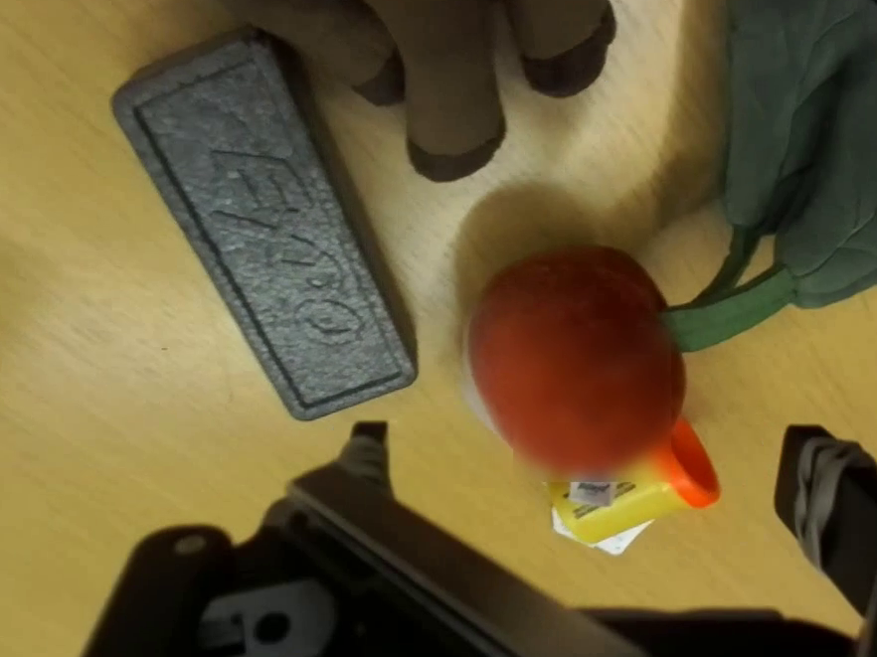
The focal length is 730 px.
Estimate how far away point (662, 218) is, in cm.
26.6
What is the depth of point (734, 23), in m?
0.209
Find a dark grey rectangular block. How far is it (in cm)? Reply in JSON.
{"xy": [213, 115], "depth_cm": 21.1}
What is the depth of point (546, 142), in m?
0.249
